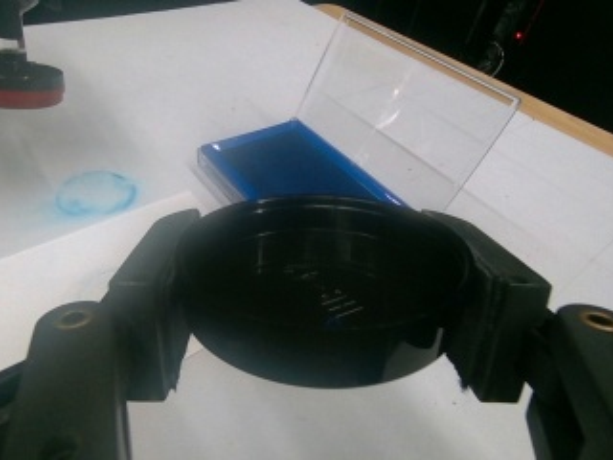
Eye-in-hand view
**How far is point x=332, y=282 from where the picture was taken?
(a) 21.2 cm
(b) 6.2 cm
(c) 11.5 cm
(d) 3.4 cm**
(c)

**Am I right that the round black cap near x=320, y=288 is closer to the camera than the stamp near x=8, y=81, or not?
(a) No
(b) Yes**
(b)

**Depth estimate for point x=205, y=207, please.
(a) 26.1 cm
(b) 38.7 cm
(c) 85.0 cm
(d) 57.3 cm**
(a)

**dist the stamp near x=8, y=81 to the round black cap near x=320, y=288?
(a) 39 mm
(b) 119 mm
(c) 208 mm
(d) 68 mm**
(c)

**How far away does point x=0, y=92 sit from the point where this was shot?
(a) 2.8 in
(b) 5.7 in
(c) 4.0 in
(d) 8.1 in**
(d)

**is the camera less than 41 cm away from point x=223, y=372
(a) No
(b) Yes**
(b)

